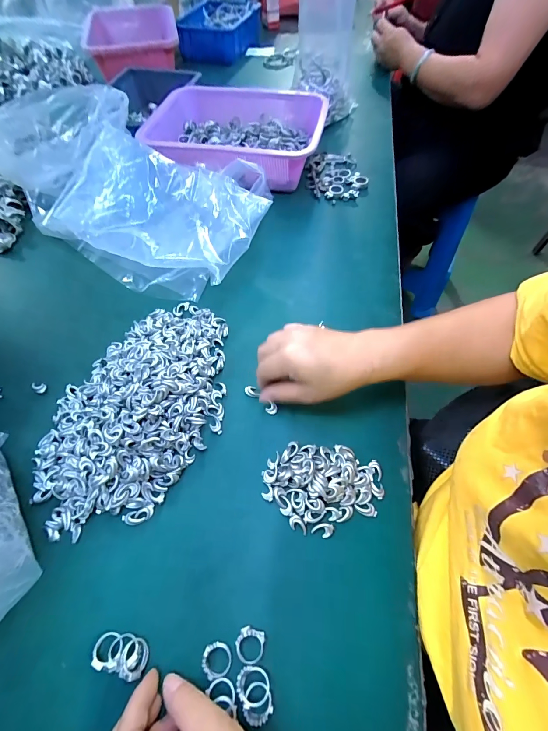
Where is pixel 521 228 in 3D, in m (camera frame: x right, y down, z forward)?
(1.184, -0.656, 1.502)

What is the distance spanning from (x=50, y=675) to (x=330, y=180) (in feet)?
2.324

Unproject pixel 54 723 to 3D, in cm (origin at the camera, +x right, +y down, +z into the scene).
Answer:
(-16.1, 26.3, 23.0)

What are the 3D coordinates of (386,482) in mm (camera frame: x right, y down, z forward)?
(111, 115, 309)

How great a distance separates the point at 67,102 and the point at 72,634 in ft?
2.439

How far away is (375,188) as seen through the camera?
549 millimetres

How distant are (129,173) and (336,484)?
1.677 ft

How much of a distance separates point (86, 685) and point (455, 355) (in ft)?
1.345

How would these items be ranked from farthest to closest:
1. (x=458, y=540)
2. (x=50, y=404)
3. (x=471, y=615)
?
(x=50, y=404) → (x=458, y=540) → (x=471, y=615)

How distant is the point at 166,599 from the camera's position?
0.879 ft

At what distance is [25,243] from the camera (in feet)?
1.690

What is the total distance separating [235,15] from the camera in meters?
0.893

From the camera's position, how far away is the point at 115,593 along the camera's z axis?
271 millimetres

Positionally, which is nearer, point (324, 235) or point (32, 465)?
point (32, 465)

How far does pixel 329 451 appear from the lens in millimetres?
326

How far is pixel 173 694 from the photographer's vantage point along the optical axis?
0.224m

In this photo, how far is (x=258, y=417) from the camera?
0.350m

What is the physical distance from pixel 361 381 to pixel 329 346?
0.045 m

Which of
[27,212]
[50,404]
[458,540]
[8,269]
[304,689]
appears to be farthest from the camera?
[27,212]

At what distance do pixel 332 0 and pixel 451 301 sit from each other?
1033mm

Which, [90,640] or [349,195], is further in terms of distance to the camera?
[349,195]

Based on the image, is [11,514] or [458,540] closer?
[458,540]

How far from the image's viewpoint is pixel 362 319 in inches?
17.16
